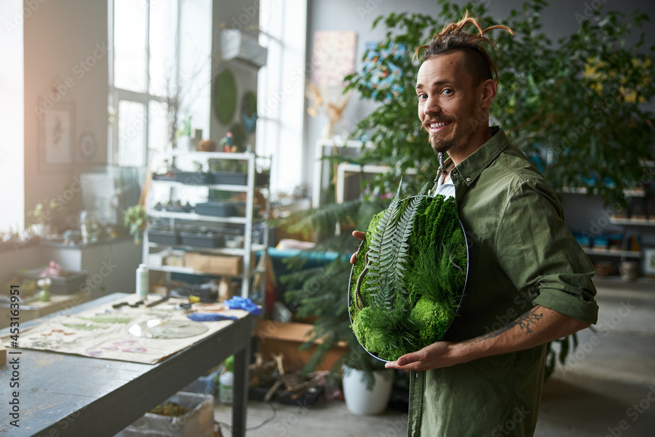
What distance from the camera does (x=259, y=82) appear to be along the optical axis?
24.8ft

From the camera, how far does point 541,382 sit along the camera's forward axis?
3.99ft

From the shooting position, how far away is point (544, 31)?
798 cm

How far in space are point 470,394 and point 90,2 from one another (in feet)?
12.5

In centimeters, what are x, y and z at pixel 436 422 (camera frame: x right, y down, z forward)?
(24, 45, 117)

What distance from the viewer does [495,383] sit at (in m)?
1.12

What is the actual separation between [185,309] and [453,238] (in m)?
1.37

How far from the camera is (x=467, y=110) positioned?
3.84ft

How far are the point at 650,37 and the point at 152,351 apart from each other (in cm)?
869

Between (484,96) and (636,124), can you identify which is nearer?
(484,96)

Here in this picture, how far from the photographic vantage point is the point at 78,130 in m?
3.71

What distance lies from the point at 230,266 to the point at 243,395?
155cm

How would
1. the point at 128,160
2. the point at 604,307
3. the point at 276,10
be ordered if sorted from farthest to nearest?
the point at 276,10 > the point at 604,307 > the point at 128,160

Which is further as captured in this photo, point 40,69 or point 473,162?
point 40,69

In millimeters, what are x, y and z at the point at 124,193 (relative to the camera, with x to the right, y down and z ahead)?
(-1510, -185, 3928)

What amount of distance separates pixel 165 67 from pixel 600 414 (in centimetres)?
429

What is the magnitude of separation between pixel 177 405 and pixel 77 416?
112 cm

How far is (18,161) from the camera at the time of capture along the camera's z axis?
3.24 m

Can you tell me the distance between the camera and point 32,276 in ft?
10.1

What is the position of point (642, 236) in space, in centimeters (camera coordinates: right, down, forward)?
(478, 27, 798)

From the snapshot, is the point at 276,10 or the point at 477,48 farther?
the point at 276,10

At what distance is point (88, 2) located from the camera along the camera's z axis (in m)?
3.74

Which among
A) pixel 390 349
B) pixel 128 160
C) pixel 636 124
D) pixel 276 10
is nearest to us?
pixel 390 349
